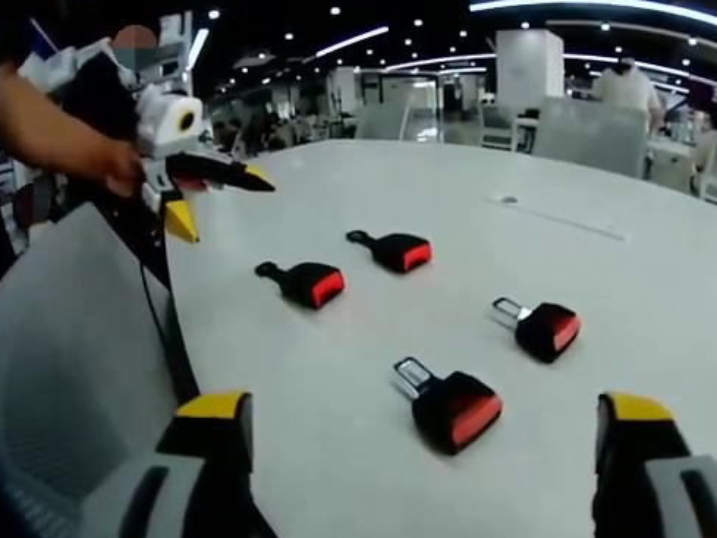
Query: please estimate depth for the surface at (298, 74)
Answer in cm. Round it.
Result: That's 600 centimeters.
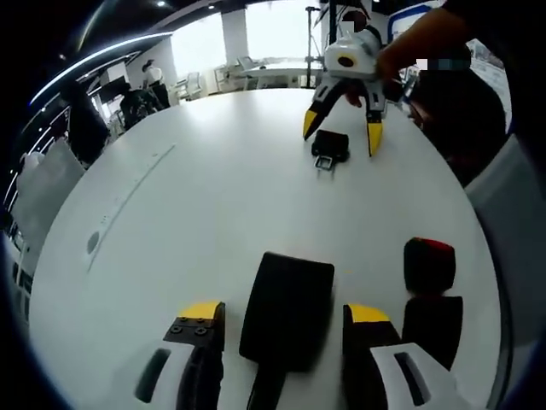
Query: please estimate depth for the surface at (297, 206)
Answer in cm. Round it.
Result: That's 19 centimeters.
